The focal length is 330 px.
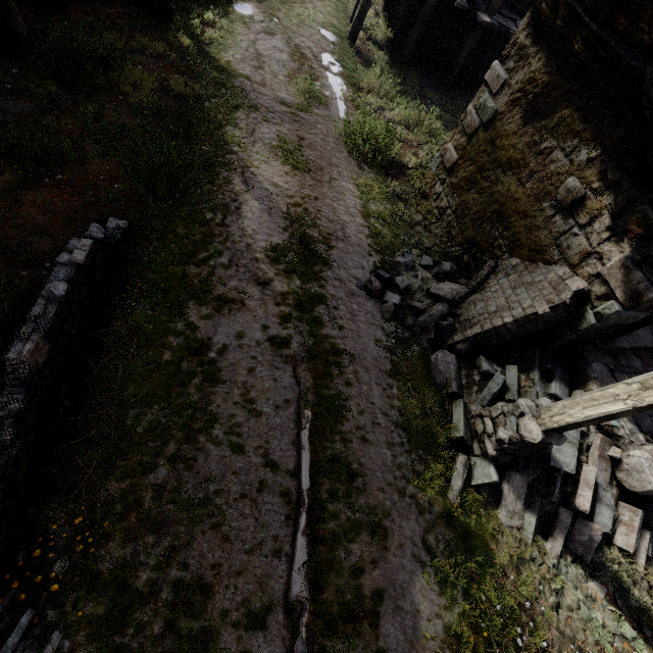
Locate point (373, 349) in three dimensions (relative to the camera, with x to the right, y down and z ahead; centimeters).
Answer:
(79, 38, 544)

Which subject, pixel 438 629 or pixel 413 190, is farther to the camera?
pixel 413 190

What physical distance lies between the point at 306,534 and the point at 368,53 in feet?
59.8

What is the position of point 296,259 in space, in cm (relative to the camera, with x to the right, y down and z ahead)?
(-56, -125, 612)

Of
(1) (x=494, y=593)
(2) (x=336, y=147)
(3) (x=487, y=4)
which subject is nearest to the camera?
(1) (x=494, y=593)

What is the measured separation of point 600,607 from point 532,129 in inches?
301

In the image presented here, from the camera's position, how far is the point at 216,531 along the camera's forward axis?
3.50m

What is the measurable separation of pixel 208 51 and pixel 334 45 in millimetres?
5737

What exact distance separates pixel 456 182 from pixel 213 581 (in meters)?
8.88

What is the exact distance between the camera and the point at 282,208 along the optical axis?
6.77 meters

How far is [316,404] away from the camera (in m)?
4.65

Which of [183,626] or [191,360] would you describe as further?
[191,360]

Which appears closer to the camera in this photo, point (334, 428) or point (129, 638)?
point (129, 638)

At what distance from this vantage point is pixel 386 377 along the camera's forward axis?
5.21 m

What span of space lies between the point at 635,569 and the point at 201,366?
6853mm

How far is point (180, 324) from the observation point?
4.72 meters

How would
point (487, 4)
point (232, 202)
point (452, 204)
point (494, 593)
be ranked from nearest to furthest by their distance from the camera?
point (494, 593), point (232, 202), point (452, 204), point (487, 4)

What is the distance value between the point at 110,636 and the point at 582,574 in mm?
5738

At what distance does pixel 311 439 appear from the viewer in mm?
4383

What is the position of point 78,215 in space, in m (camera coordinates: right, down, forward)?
(-4.03, -1.80, 5.30)

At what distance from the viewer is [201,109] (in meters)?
8.08

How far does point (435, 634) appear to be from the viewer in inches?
140

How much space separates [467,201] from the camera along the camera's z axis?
7.66 m
